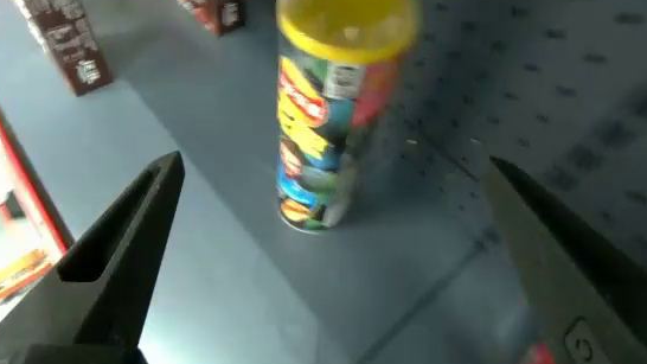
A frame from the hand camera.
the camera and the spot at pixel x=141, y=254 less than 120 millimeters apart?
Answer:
Yes
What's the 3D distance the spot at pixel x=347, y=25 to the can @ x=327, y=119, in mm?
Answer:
56
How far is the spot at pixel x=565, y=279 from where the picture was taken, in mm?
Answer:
84
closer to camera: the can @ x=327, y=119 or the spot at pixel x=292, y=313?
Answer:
can @ x=327, y=119
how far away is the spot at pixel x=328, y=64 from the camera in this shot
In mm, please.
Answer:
203
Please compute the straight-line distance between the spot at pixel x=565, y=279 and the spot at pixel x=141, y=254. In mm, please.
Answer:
93
